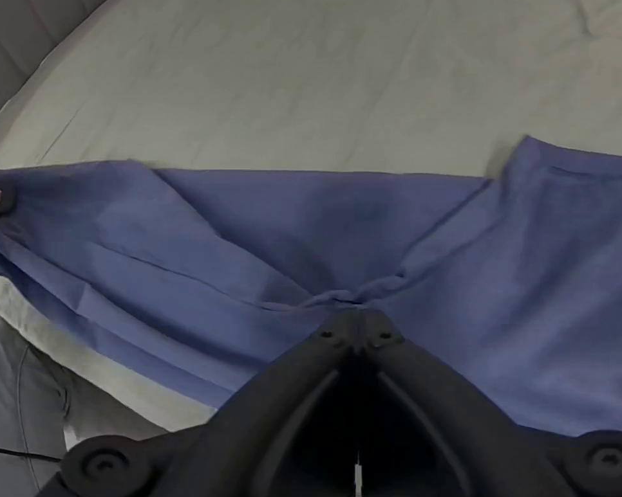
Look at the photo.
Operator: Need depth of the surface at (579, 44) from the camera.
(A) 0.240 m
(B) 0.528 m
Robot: A
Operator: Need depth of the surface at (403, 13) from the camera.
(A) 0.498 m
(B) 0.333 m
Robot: B
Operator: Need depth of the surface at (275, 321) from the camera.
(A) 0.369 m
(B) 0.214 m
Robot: B
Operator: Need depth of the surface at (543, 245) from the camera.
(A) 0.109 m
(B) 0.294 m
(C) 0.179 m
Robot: C
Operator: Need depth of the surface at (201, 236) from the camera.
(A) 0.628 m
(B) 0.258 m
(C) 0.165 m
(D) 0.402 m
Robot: B
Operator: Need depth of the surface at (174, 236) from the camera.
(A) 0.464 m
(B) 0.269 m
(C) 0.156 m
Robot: B
